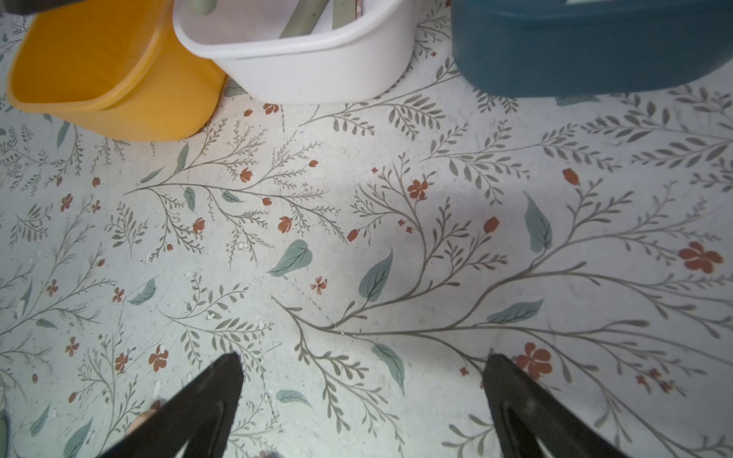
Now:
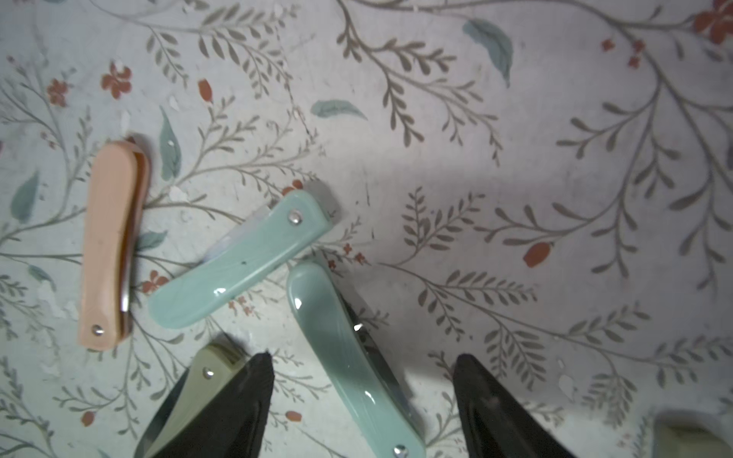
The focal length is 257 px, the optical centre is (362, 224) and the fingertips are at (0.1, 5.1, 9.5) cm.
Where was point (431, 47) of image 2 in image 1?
[353, 360]
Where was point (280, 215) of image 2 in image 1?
out of view
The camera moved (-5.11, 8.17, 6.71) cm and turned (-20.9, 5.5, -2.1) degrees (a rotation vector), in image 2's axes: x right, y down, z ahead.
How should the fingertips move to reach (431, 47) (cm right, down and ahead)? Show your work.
In image 1: (353, 360)
Lens distortion: small, but non-square pixels can throw off triangulation
Estimated depth ≈ 10.3 cm
Right of the camera ≈ 2.8 cm
Down from the camera ≈ -6.6 cm
Offset = (right, down, depth) − fingertips = (2.8, -6.6, 10.3) − (0.1, 5.1, 9.5) = (2.7, -11.7, 0.8) cm
Between the fingers? no
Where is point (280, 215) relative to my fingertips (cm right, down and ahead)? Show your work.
In image 1: out of view, so can't triangulate
Estimated depth ≈ 10.9 cm
Right of the camera = (x − centre x) × depth ÷ focal length = (280 − 362) × 10.9 ÷ 257 = -3.5 cm
Down from the camera = (y − centre y) × depth ÷ focal length = (215 − 224) × 10.9 ÷ 257 = -0.4 cm
Offset = (right, down, depth) − fingertips = (-3.5, -0.4, 10.9) − (0.1, 5.1, 9.5) = (-3.6, -5.5, 1.4) cm
Between the fingers? no
